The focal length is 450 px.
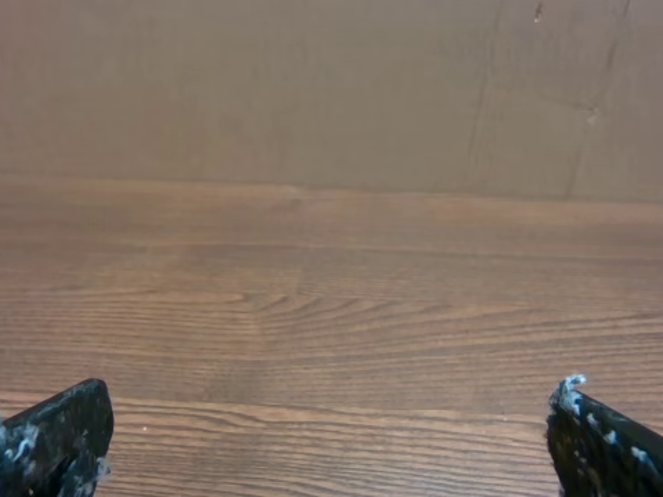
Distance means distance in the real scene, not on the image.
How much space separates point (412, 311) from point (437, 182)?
27.8 cm

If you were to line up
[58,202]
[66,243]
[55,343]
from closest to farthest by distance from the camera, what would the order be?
[55,343] < [66,243] < [58,202]

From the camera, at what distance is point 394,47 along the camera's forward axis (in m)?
0.54

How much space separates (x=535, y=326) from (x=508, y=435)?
12.4cm

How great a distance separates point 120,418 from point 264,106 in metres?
0.41

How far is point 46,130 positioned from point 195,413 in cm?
50.7

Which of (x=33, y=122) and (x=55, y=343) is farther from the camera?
(x=33, y=122)

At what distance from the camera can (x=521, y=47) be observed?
1.741ft

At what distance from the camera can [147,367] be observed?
0.33m

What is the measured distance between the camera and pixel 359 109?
0.57m

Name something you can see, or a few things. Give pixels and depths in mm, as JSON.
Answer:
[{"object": "brown wall", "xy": [307, 83], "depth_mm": 561}]

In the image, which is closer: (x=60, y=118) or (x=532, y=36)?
(x=532, y=36)

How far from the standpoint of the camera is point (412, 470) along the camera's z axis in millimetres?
263

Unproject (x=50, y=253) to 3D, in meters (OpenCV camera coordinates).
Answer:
(-0.286, 0.005, 0.458)

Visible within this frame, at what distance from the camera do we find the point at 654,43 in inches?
20.54

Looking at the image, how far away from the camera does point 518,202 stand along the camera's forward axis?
60.1 centimetres

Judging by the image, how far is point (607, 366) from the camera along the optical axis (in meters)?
0.34

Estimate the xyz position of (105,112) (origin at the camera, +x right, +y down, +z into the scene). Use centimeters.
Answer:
(-29.6, -17.9, 59.1)
